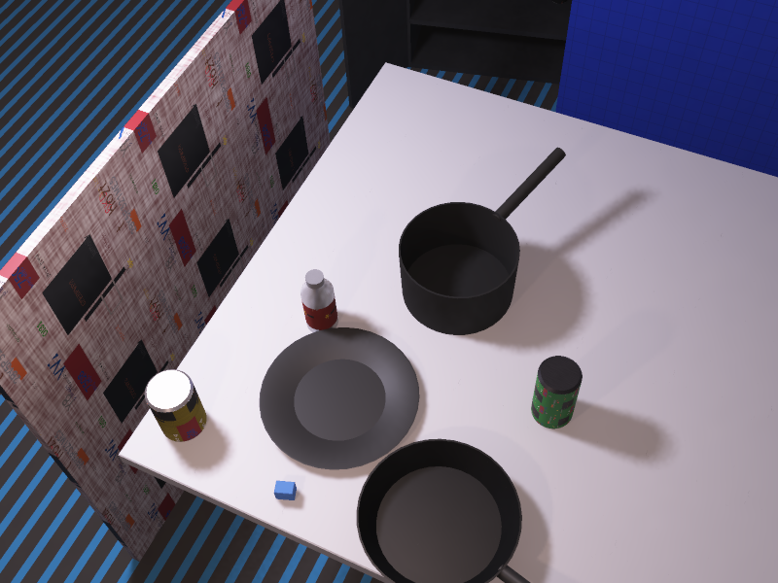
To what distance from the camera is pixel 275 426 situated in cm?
147.3

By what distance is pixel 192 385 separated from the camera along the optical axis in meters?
1.414

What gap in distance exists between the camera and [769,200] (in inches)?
67.38

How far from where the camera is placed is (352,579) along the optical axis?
6.713 ft

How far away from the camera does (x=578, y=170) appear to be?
1771 mm

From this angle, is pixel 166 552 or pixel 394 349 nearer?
pixel 394 349

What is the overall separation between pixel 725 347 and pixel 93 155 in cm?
198.9

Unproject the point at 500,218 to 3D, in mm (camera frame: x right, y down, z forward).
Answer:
(188, -124, 1568)

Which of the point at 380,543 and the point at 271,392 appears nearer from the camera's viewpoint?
the point at 380,543

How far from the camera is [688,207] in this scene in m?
1.710

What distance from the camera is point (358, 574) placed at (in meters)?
2.052

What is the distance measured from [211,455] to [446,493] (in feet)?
1.228

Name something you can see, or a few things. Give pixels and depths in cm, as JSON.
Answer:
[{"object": "pot", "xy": [464, 260], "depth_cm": 165.5}, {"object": "can", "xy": [555, 392], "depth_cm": 136.9}]

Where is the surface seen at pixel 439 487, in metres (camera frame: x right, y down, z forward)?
(0.076, 0.298, 1.414)

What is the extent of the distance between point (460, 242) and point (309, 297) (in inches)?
12.67

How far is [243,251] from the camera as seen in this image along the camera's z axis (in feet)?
6.692

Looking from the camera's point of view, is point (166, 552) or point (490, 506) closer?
point (490, 506)

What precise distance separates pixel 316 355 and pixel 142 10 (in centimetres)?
208.8
